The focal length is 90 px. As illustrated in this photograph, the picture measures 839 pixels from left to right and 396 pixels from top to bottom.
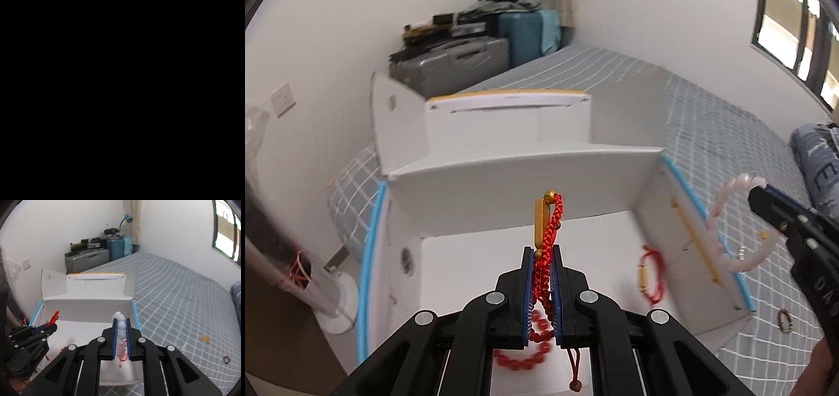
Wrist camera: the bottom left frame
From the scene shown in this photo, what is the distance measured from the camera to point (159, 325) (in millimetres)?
358

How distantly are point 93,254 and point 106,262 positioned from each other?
19.2 centimetres

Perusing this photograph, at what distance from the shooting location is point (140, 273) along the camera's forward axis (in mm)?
766

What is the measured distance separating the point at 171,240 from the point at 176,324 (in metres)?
1.043

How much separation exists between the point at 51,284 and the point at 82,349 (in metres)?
0.393

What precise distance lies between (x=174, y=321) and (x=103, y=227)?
4.106 feet

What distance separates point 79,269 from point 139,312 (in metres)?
0.668

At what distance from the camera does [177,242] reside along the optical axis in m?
0.831

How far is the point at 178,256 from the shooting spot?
2.992 ft

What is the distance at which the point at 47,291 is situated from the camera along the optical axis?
0.979 feet

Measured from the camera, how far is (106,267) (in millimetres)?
834

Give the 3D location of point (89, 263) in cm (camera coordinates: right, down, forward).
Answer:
(-29.7, -33.1, 82.6)

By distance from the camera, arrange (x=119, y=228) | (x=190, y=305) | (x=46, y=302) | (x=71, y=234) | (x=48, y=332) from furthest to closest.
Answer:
(x=119, y=228), (x=71, y=234), (x=190, y=305), (x=46, y=302), (x=48, y=332)

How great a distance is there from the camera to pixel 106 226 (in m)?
0.967

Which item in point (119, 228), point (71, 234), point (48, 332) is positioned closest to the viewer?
point (48, 332)

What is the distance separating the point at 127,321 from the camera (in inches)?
4.50

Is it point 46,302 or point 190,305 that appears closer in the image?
point 46,302

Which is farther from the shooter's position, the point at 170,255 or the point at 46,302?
the point at 170,255

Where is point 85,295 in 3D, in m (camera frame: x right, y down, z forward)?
(-0.193, -0.014, 0.500)

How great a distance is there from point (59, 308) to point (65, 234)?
860mm

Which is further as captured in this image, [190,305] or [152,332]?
[190,305]

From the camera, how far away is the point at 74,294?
0.494 meters

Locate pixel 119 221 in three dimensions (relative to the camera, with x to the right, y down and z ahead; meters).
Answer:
(-0.025, -1.113, 1.029)
